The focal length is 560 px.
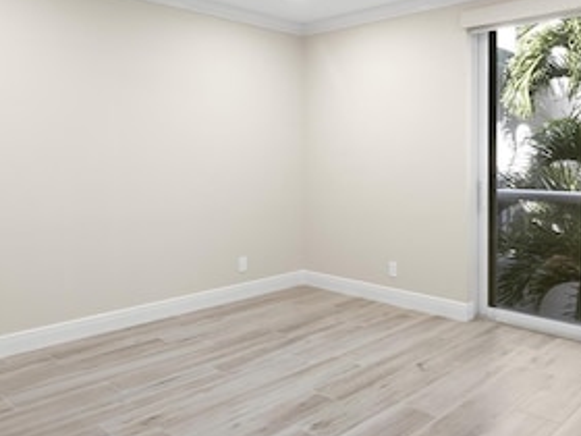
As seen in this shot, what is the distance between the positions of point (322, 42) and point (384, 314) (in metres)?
2.55

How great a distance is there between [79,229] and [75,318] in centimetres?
61

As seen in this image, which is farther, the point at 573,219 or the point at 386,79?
the point at 386,79

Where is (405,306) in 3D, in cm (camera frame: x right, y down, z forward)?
(97, 71, 467)

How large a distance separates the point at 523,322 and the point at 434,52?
2.17 metres

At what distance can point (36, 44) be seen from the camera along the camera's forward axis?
3705 mm

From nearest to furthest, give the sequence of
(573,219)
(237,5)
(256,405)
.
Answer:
(256,405) < (573,219) < (237,5)

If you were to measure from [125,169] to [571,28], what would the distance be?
3365 millimetres

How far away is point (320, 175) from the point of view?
530cm

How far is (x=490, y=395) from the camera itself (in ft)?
9.74

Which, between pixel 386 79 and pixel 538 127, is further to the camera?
pixel 386 79

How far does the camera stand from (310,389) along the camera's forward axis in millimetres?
3121

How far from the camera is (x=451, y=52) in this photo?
4.20 metres

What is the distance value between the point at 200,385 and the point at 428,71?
287 centimetres

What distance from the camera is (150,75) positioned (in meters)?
4.29

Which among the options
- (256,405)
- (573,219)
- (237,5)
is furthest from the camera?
(237,5)

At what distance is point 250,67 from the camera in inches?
194

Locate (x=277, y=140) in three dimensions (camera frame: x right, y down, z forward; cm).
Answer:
(-11, -75, 520)

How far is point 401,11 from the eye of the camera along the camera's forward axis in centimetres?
445

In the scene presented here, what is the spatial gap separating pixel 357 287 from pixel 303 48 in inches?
91.7

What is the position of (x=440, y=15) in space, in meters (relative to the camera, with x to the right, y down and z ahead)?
(1.20, -1.62, 4.25)

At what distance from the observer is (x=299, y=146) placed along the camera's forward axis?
5.39 meters

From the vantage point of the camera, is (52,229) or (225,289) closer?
(52,229)
